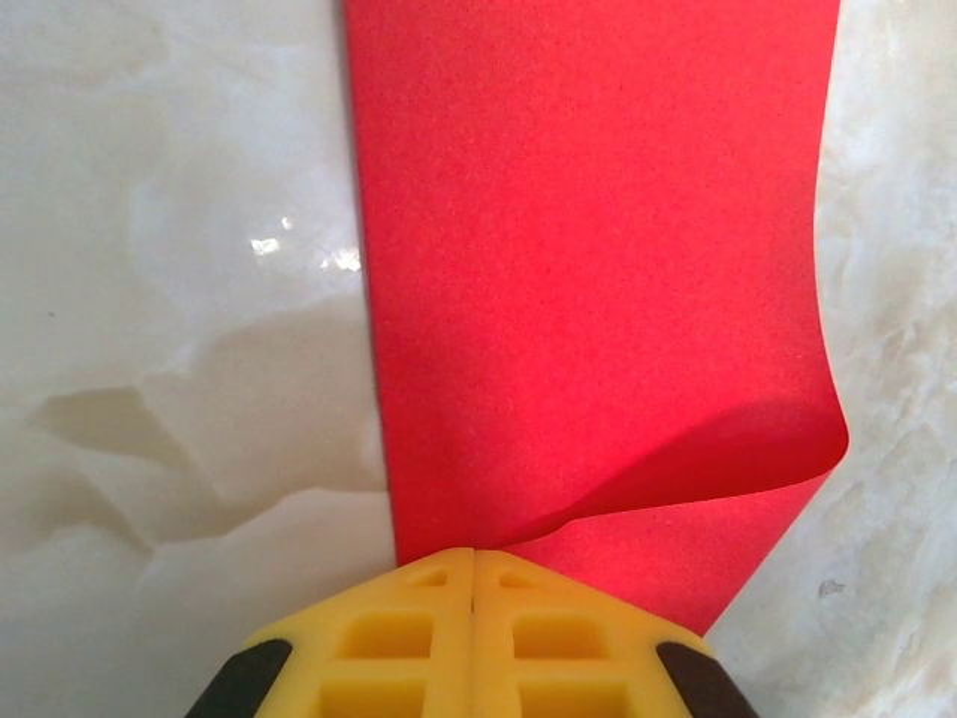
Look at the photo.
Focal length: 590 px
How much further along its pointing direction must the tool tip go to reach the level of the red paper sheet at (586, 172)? 2.1 centimetres.
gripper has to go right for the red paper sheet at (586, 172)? Yep
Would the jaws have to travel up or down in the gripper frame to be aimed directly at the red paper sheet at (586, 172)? Up.
